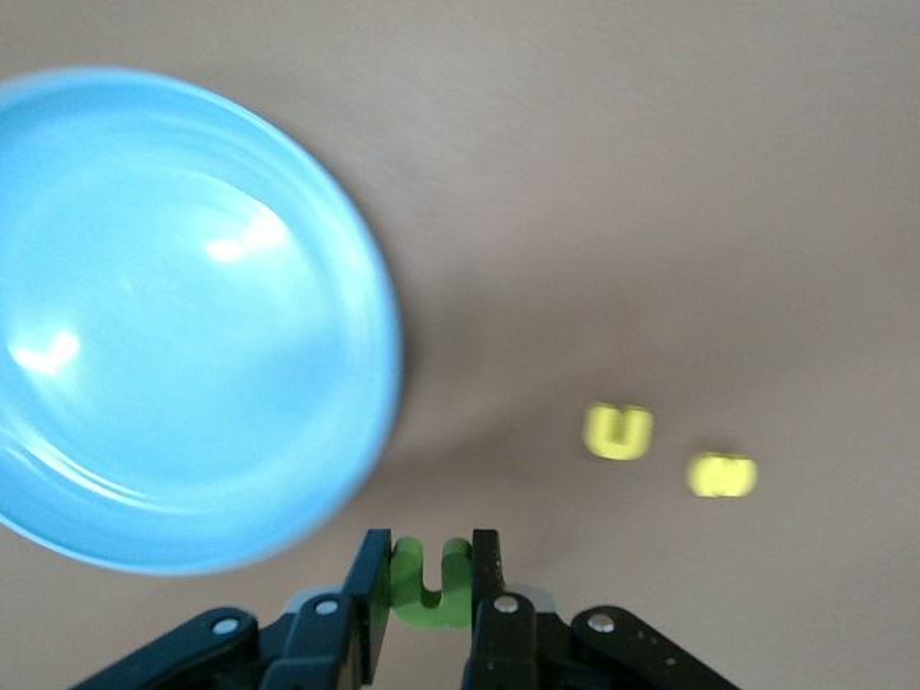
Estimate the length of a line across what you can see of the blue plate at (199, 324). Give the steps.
Actual size ≈ 19.4 cm
Opposite edges: (200, 89), (200, 572)
Size in the image = 572 − 89 = 483 px
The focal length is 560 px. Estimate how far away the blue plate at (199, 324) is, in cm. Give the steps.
Distance from the camera = focal length × actual size ÷ size in the image = 560 × 19.4 ÷ 483 = 22.5 cm
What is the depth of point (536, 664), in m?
0.10
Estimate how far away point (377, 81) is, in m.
0.22
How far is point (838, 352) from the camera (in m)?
0.25
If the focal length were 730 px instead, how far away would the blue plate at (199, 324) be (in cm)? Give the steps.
Distance from the camera = focal length × actual size ÷ size in the image = 730 × 19.4 ÷ 483 = 29.3 cm
